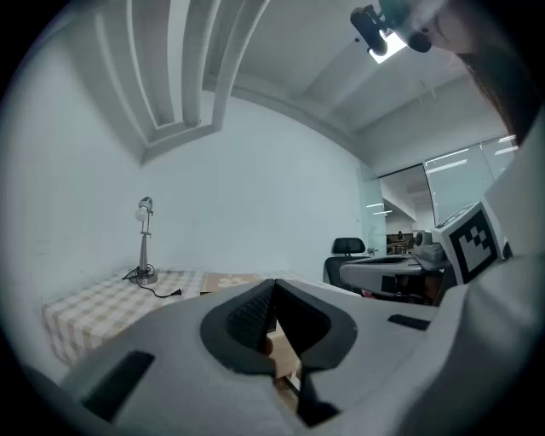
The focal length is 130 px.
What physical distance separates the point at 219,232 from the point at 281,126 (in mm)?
1244

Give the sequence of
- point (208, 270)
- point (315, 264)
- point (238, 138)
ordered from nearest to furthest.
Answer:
point (208, 270)
point (238, 138)
point (315, 264)

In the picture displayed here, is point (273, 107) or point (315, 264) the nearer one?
point (315, 264)

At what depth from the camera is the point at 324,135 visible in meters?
1.539

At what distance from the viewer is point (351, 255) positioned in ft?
4.081

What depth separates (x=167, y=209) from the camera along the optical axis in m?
0.711

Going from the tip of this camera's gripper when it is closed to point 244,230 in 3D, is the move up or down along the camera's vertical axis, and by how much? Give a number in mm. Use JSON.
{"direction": "down", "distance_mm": 43}

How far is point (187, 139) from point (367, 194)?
2.403m

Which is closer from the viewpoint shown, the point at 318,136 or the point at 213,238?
the point at 213,238

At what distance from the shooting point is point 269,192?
1045 mm

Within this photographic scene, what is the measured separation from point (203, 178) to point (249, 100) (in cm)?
104.6

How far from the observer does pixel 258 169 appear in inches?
40.61

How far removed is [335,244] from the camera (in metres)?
1.289

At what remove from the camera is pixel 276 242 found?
1.011m

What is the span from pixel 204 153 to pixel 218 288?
3.026 feet

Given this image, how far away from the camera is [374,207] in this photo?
181.1 cm

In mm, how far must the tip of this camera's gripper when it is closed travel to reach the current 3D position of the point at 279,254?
936

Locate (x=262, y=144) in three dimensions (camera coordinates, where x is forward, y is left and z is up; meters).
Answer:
(1.085, 0.085, 0.668)

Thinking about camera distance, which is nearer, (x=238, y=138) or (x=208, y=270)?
(x=208, y=270)

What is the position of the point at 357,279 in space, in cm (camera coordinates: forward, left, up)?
(13.2, -10.5, -7.7)

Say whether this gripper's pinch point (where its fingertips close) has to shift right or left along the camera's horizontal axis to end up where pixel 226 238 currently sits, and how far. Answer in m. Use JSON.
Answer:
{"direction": "left", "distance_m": 0.325}

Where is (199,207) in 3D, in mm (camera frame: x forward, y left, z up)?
(805, 490, 66)

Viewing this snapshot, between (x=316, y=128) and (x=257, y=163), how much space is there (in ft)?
3.941

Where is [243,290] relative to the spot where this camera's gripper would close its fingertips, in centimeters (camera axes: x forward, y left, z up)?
(-2.7, 2.9, 0.1)

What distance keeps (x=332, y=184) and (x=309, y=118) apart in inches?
46.04

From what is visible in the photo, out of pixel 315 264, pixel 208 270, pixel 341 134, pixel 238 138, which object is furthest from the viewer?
pixel 341 134

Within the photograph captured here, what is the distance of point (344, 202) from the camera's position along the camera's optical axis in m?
1.480
